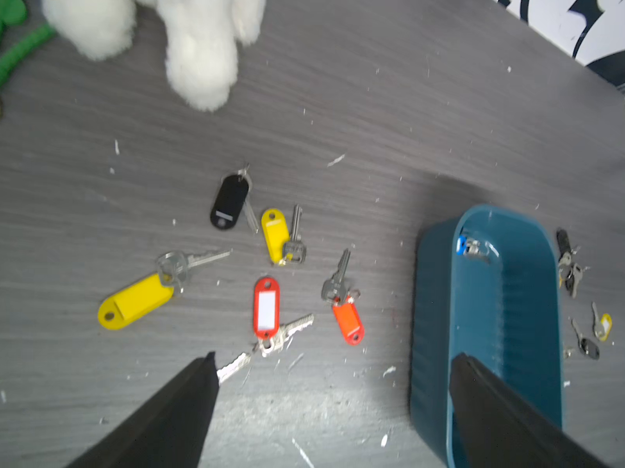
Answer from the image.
- If a spotlight sweeping sideways lit the black fob key at (x=234, y=186) first and then the silver key at (x=334, y=286), which way was it moving, right or left?
- Right.
- If the black fob key at (x=234, y=186) tows the silver key at (x=334, y=286) behind it, which way is the pair heading in the image, right or left?
- Left.
